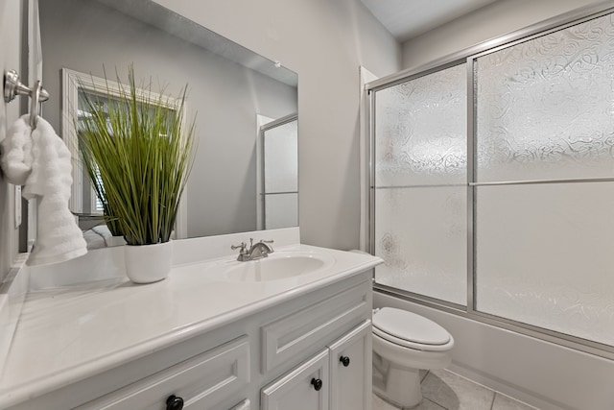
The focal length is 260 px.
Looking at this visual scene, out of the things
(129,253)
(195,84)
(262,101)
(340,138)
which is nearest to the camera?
(129,253)

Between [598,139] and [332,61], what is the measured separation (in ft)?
4.96

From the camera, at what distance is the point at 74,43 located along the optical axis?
0.83 m

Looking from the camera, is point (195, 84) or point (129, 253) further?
point (195, 84)

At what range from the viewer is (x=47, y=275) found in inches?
30.0

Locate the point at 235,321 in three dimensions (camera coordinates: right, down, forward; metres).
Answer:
(-0.17, 0.28, 0.62)

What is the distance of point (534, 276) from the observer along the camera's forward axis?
57.4 inches

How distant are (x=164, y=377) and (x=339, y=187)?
4.96ft

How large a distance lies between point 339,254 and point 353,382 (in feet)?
1.63

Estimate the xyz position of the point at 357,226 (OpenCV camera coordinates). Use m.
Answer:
(0.39, 0.16, 2.04)

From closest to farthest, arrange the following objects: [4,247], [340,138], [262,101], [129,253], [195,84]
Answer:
[4,247] < [129,253] < [195,84] < [262,101] < [340,138]

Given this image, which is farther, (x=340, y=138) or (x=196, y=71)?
(x=340, y=138)

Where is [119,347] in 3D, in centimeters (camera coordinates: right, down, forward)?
(-32, 25, 45)

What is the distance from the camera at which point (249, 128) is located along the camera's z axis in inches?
51.4

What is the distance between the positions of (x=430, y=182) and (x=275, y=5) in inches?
56.8

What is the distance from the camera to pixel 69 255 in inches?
19.5

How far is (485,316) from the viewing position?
5.14ft

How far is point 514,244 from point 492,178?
0.40 meters

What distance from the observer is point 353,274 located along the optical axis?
94cm

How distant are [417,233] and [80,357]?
1.86 meters

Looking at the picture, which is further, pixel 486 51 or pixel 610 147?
pixel 486 51

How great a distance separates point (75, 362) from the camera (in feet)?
1.35

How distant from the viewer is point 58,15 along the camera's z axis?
0.81 m
